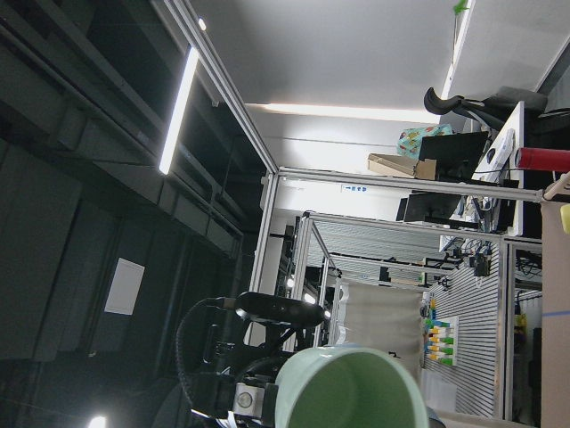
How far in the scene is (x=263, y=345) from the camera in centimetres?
38.2

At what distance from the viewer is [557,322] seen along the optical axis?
108.3 cm

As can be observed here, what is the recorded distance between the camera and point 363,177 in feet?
4.87

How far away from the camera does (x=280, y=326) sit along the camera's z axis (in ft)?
1.28

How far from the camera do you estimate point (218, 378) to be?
1.068ft

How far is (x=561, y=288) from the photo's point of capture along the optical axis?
1092 millimetres

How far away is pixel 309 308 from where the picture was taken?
0.38 meters
